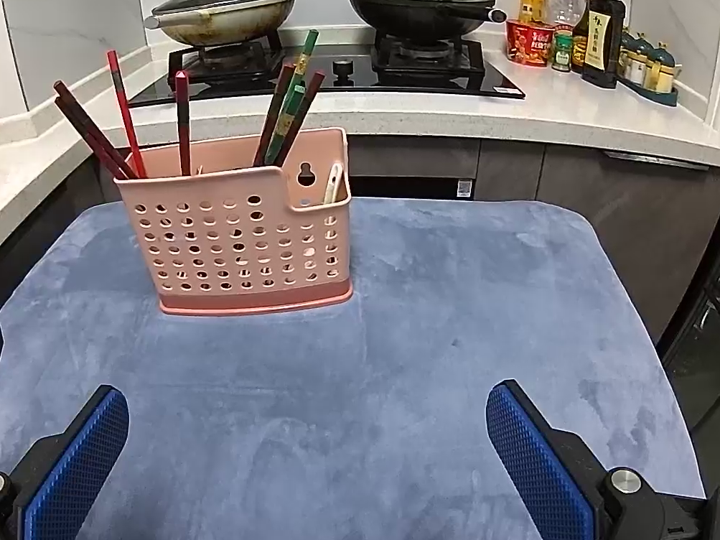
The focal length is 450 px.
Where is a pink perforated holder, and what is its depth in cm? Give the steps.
Location: (232, 238)
Endpoints: (137, 236), (348, 215)
Size in pixels = √((348 − 137)² + (236 − 215)²) = 212 px
Real size ≈ 17.9 cm
Distance = focal length × real size ÷ size in pixels = 450 × 17.9 ÷ 212 = 38.0 cm
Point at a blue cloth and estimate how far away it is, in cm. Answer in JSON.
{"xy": [307, 530], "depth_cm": 25.0}
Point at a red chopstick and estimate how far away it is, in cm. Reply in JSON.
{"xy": [112, 57], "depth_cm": 33.1}
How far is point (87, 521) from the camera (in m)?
0.250
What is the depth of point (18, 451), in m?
0.293
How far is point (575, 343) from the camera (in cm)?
34.4
